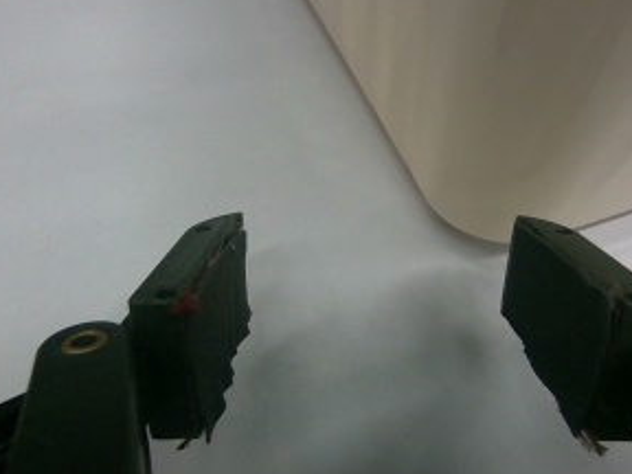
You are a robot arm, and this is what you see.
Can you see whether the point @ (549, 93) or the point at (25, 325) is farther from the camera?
point at (25, 325)
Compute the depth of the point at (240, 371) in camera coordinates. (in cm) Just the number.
11.7
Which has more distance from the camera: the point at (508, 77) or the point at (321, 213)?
point at (321, 213)
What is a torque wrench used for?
It is used to tighten a bolt or nut to a set torque.
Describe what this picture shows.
Two dark gripper fingers with ragged edges are held open above a pale surface, with a smooth beige object at the upper right.
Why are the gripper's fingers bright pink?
They aren't pink; they're dark green.
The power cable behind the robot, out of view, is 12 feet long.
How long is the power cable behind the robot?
The power cable is 12 feet long.
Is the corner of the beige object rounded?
Yes, its corner is rounded.
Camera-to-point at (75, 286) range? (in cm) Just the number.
13.1
